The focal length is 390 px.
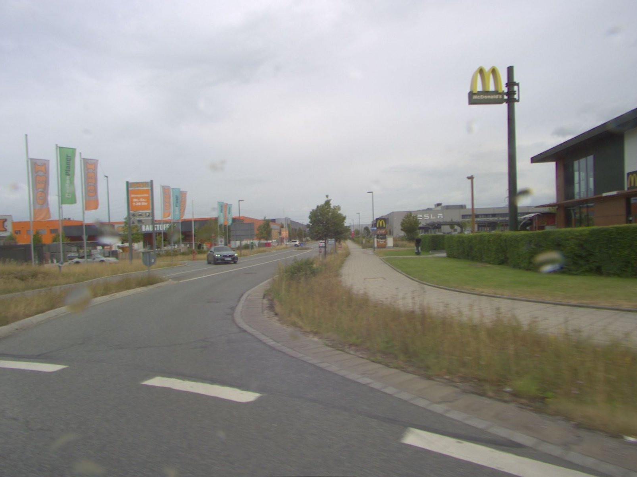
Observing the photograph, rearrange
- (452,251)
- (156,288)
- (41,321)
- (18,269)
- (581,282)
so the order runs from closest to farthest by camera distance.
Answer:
1. (41,321)
2. (581,282)
3. (156,288)
4. (18,269)
5. (452,251)

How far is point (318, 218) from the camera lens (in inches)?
1254

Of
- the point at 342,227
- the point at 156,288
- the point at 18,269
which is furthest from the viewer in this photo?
the point at 342,227

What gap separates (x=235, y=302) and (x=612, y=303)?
9165 millimetres

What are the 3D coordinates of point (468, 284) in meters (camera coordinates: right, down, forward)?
(4.61, 1.38, 12.06)

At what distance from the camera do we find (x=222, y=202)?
257ft

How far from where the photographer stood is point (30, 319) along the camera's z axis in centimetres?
830

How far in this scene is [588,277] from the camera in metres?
12.4

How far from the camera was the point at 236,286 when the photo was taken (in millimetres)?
15766

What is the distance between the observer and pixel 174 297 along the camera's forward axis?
1259 cm

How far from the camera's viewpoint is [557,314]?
24.2 feet

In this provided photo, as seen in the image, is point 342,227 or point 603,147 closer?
point 342,227

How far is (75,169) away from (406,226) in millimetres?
48274

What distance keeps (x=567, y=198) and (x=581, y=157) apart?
15.6 ft

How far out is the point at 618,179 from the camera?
32175 mm

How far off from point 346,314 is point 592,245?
30.4 ft

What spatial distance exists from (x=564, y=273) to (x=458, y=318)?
9298 mm

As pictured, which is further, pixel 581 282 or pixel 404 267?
pixel 404 267

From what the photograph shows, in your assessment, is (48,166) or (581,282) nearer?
(581,282)

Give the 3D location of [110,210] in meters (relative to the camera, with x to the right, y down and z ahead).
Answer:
(-24.66, -3.21, 45.90)

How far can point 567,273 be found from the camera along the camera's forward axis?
44.1ft

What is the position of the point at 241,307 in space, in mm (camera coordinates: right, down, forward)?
(-2084, 1797, 10487)

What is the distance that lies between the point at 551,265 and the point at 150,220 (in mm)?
31027
